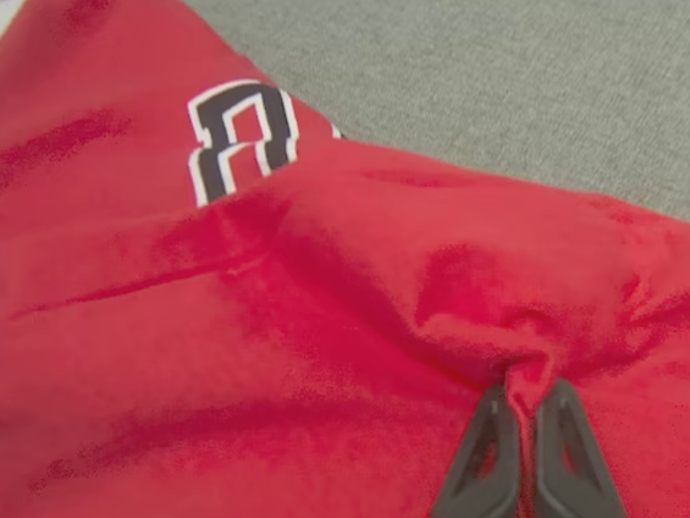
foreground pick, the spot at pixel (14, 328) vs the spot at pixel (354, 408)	The spot at pixel (354, 408).
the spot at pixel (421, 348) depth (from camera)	11 cm.
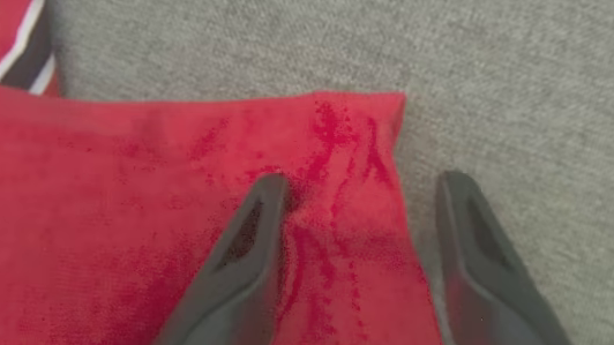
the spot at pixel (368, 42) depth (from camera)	11 cm.
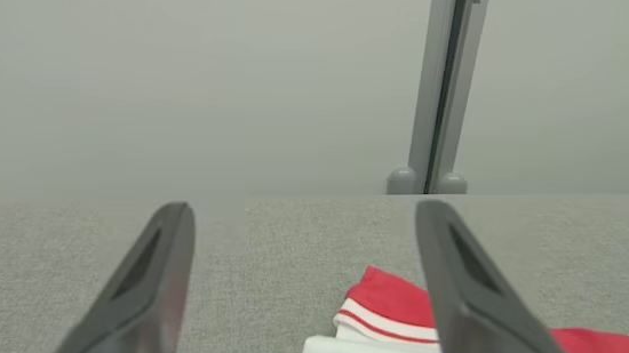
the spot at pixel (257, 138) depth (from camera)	75 cm.
